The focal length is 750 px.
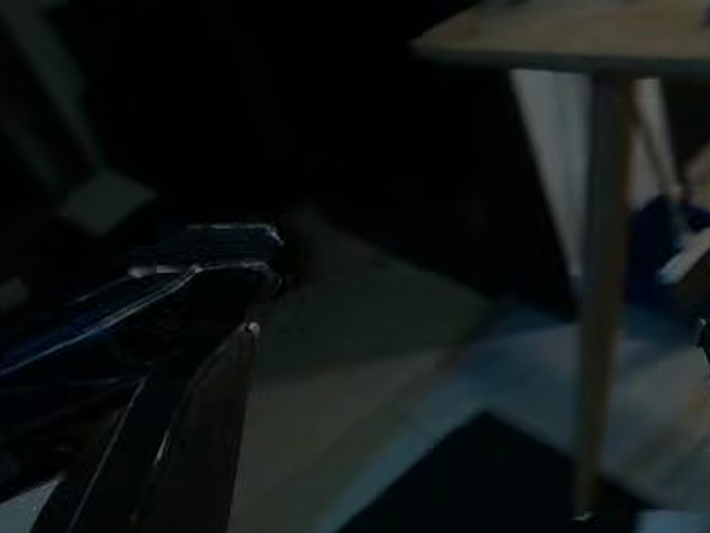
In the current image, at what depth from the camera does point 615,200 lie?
0.745 m

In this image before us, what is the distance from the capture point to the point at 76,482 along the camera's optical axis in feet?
0.263

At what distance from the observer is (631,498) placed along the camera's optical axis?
988mm

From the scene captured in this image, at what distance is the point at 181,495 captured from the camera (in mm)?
81

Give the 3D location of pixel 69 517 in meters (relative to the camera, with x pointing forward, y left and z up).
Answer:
(0.076, 0.027, -0.024)

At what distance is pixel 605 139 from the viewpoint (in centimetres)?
70.3

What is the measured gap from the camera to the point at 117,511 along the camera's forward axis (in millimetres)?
74

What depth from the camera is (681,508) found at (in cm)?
94.6

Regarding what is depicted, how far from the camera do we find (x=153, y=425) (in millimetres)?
84

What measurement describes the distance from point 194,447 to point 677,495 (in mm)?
1023

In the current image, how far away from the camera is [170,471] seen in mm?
79

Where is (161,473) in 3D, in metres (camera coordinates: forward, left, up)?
(0.078, 0.019, -0.021)

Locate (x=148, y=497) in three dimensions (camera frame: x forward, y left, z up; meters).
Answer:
(0.075, 0.020, -0.022)
